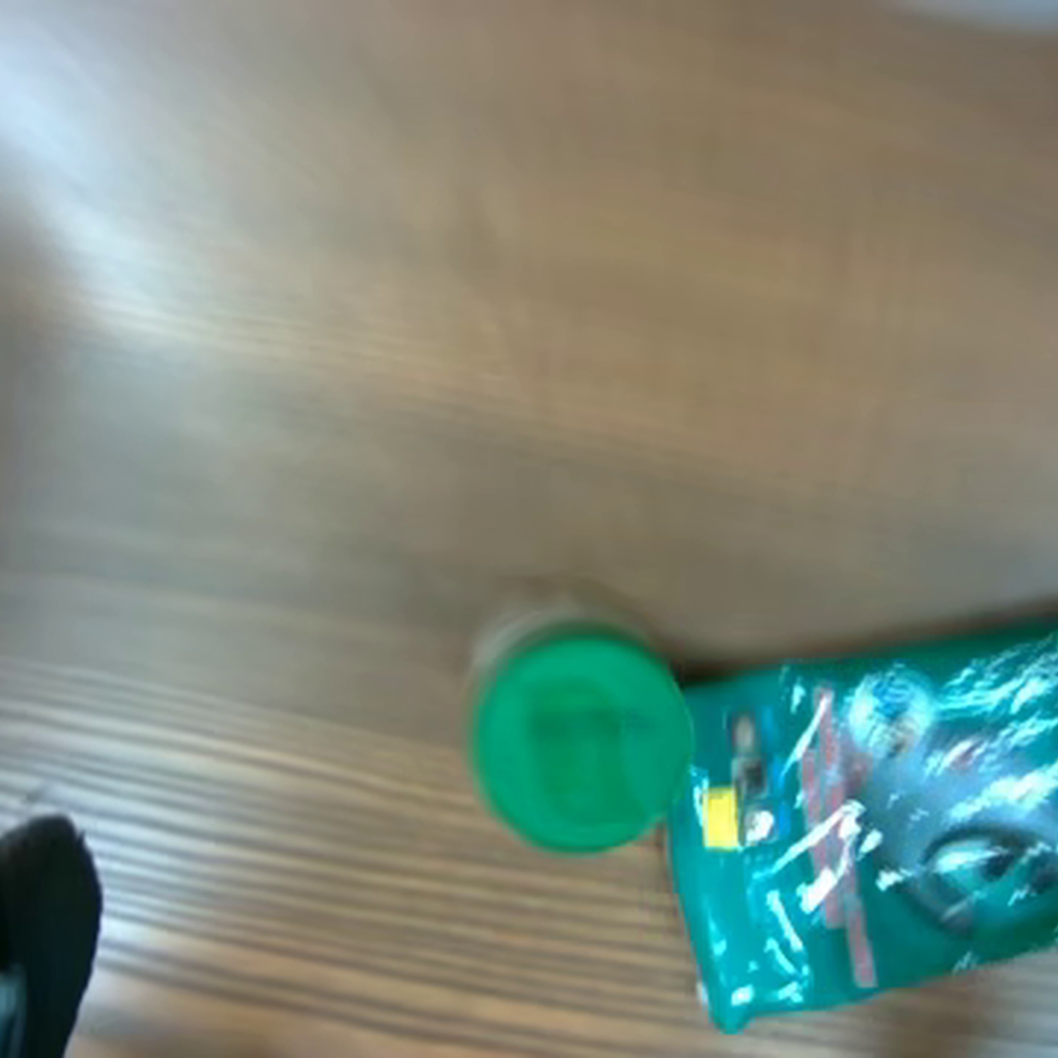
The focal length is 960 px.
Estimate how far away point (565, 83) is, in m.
0.358
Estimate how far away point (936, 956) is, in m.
0.383
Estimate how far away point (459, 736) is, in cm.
37.1
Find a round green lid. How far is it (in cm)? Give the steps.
Pixel: (580, 724)
Edges: (480, 775), (684, 707)
Size in pixels = √((684 - 480)² + (775 - 707)²) = 215 px
Real size ≈ 6.7 cm
Distance from the camera = focal length × real size / size in pixels = 960 × 6.7 / 215 = 29.9 cm
